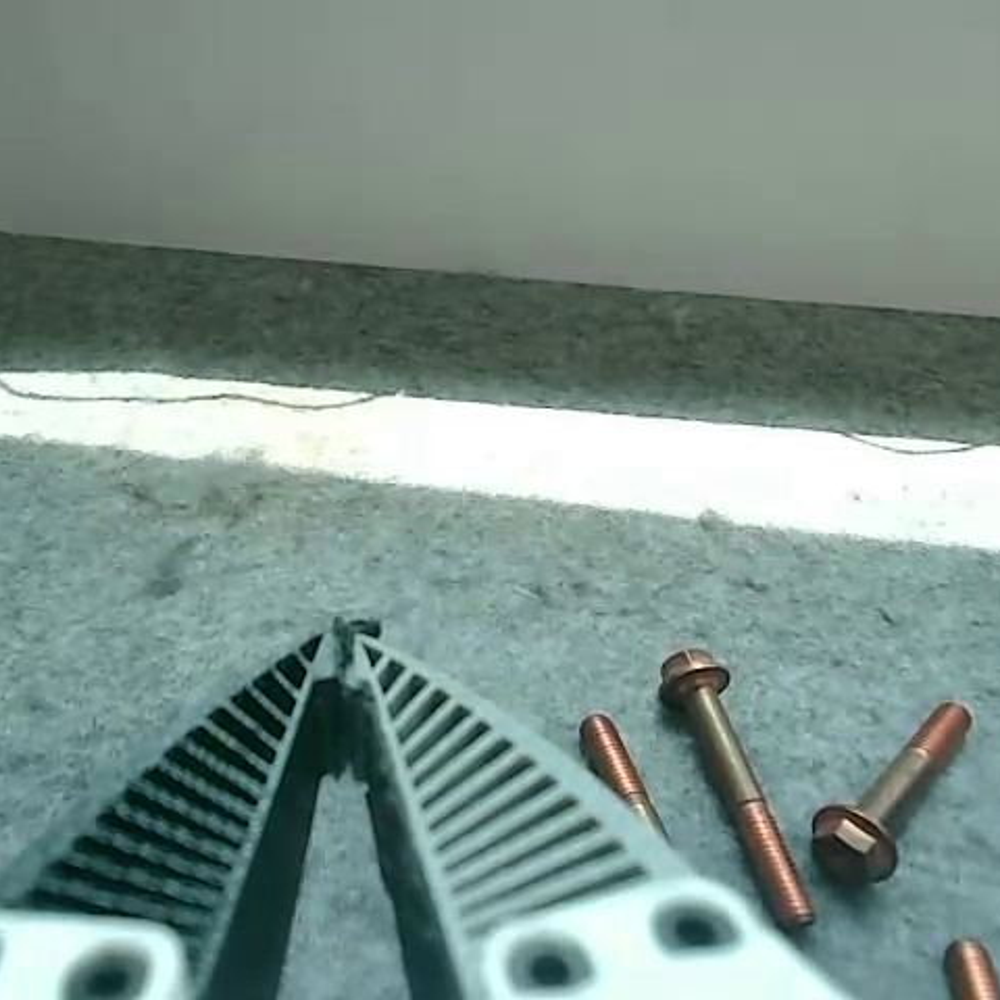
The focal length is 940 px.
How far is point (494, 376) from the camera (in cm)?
40.1
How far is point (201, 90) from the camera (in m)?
0.421
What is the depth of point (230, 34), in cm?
40.5
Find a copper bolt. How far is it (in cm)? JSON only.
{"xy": [694, 682], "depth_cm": 26.5}
